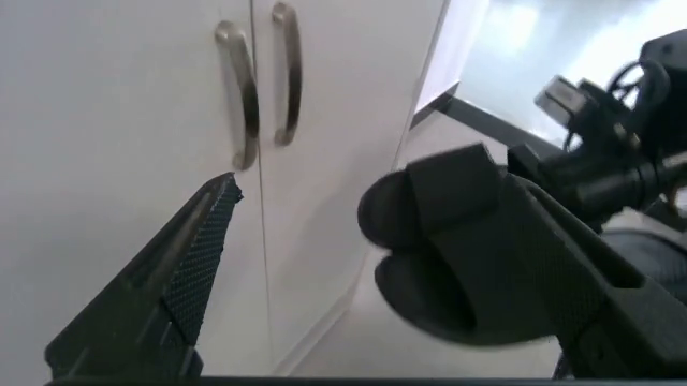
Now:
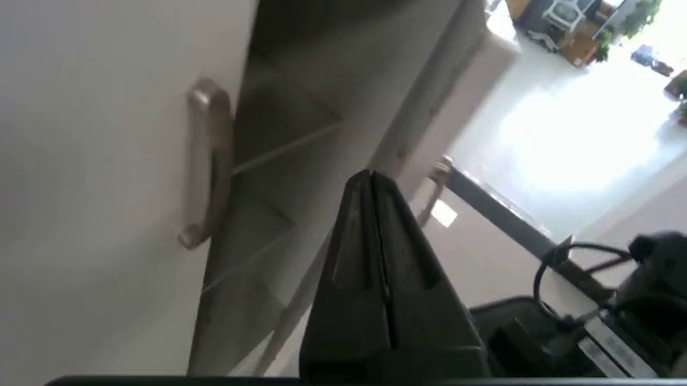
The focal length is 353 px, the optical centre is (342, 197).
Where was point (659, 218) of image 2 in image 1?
out of view
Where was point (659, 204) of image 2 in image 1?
out of view
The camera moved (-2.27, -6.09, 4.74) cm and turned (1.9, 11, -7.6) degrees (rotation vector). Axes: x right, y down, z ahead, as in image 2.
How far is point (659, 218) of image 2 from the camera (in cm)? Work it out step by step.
Match in image 1: out of view, so can't triangulate
Depth ~ 107.2 cm
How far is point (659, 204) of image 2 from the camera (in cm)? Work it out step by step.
Match in image 1: out of view, so can't triangulate
Depth ~ 106.5 cm
